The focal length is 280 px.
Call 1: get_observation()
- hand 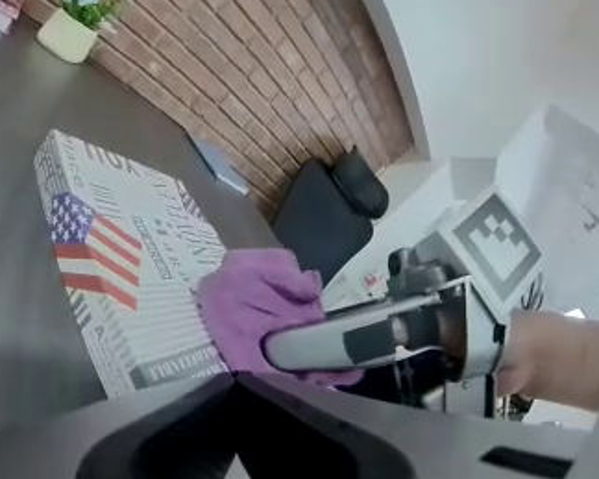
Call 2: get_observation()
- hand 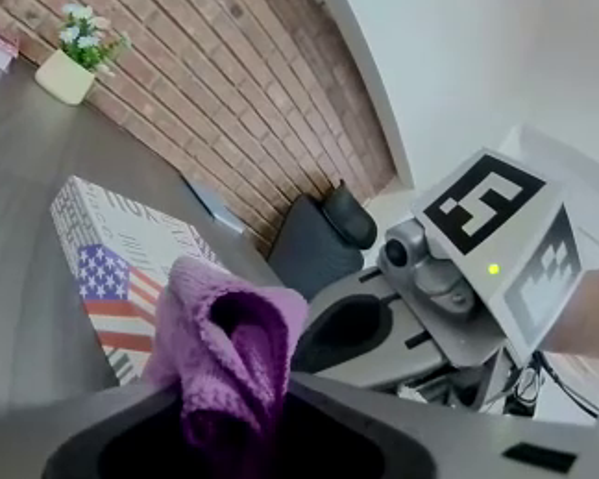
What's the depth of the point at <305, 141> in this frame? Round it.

Depth: 100 cm.

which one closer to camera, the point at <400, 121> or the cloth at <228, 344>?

The cloth at <228, 344> is closer to the camera.

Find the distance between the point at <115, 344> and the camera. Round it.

The point at <115, 344> sits about 12 cm away.

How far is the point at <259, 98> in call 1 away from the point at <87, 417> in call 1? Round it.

Roughly 91 cm in a straight line.

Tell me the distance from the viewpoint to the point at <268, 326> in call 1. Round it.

The point at <268, 326> in call 1 sits about 17 cm away.

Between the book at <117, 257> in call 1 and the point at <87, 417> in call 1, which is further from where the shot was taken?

The book at <117, 257> in call 1 is farther.

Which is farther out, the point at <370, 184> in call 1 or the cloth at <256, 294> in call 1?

The point at <370, 184> in call 1 is more distant.

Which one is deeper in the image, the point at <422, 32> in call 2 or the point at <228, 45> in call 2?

The farther one is the point at <422, 32> in call 2.

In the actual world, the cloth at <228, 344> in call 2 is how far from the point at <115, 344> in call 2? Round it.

I'd say 9 cm.

